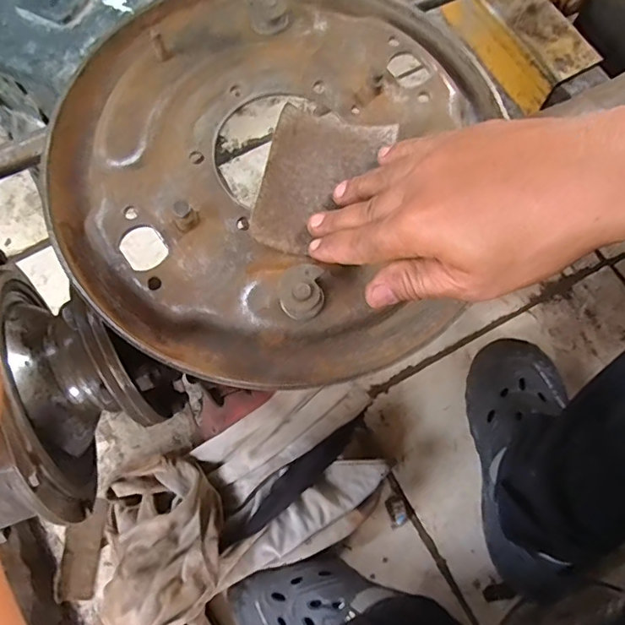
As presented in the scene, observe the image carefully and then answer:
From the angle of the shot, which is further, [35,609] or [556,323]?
[556,323]

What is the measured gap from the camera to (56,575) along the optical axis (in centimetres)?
59.2

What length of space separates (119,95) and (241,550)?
0.438 meters

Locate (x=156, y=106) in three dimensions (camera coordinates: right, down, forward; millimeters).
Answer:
(-104, -137, 338)

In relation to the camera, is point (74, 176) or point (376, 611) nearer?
point (74, 176)

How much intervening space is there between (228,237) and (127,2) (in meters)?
0.406

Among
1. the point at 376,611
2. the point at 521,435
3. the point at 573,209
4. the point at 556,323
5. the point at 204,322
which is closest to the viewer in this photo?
the point at 573,209

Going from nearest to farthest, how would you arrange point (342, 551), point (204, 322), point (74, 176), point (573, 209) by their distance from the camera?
point (573, 209) < point (204, 322) < point (74, 176) < point (342, 551)

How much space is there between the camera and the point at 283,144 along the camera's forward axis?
329 mm

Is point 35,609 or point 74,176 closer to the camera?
point 74,176

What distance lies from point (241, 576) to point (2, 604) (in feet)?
1.210

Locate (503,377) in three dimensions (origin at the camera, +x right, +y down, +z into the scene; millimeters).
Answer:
(226, 76, 602)

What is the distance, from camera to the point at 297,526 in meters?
0.536

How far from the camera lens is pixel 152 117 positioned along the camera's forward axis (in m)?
0.336

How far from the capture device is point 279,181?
0.324 m

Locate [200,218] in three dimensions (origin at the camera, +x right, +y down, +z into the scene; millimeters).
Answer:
(-70, -59, 320)

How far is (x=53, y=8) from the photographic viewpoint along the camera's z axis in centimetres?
55.3

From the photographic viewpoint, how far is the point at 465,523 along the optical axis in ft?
1.976

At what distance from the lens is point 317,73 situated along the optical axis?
13.77 inches

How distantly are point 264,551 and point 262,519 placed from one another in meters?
0.034

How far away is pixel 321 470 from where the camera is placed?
22.00 inches

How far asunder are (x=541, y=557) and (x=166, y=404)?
40.0cm

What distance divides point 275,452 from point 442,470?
0.719ft
